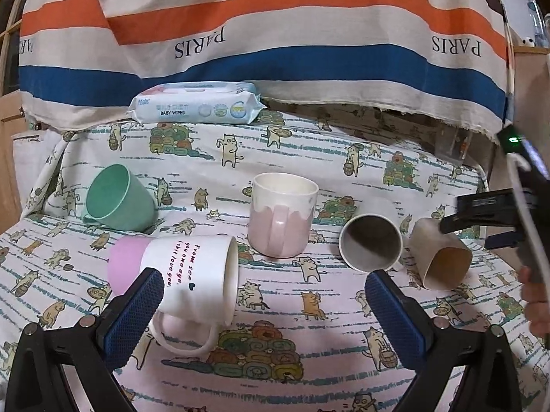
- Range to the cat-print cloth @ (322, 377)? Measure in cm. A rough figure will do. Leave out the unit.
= 15
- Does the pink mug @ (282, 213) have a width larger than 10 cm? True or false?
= false
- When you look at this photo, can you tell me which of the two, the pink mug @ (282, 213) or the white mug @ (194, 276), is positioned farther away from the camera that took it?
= pink mug
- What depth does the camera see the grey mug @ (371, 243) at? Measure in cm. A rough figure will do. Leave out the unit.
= 34
